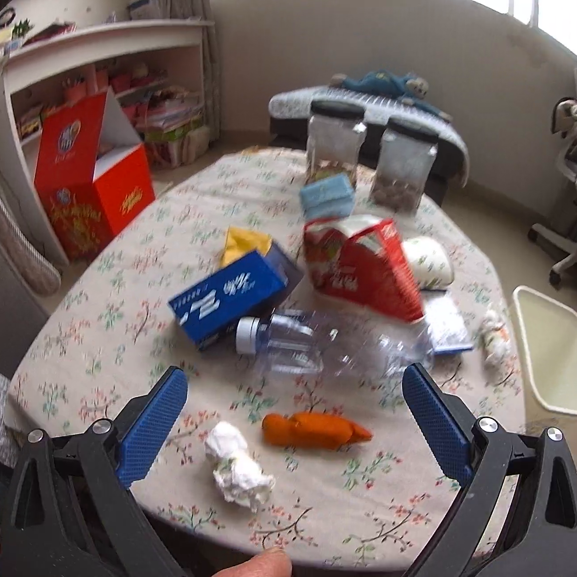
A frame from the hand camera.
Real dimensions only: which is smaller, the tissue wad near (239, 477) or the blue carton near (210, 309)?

the tissue wad

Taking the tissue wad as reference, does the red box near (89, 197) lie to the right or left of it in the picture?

left

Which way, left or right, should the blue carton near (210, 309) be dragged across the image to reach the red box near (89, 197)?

left

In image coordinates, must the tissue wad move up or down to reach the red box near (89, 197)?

up

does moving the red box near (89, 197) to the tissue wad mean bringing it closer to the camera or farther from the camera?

closer

